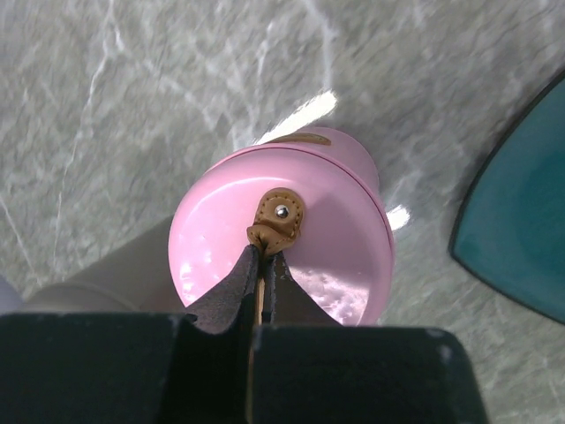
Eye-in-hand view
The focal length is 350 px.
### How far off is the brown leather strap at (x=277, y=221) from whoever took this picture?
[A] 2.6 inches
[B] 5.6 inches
B

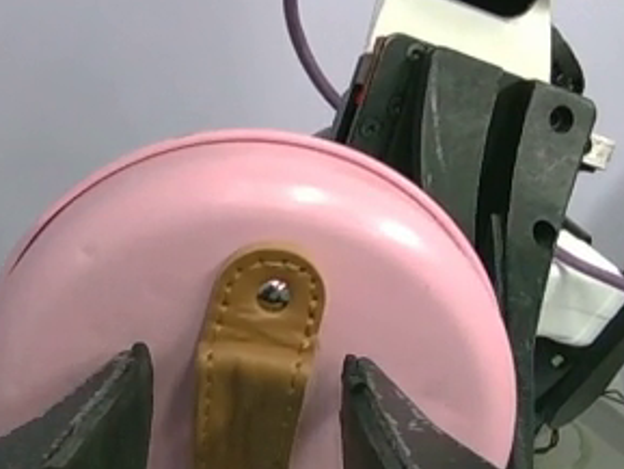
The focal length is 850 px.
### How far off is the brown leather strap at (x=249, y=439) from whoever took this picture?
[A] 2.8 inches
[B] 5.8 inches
B

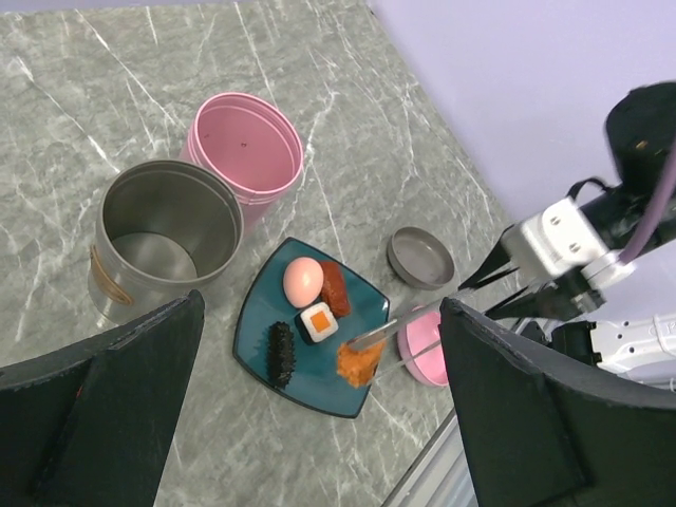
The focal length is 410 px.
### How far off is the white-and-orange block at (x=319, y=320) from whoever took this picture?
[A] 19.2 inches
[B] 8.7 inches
A

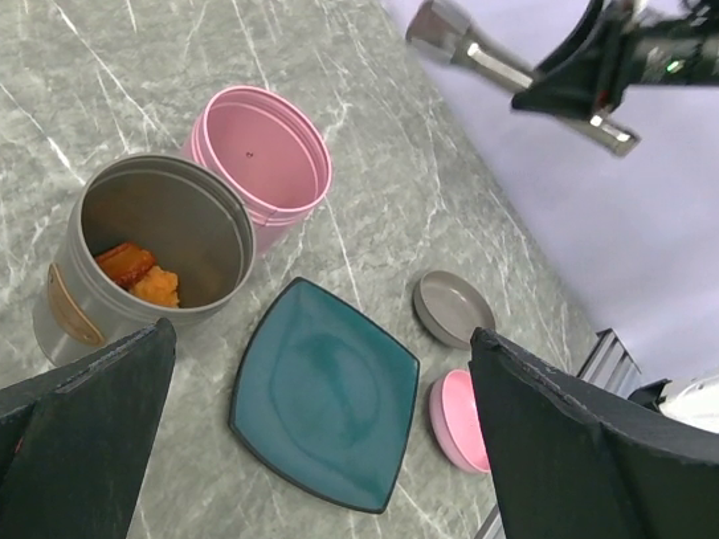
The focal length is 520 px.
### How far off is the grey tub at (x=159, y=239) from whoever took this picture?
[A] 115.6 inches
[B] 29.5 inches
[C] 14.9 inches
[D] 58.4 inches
C

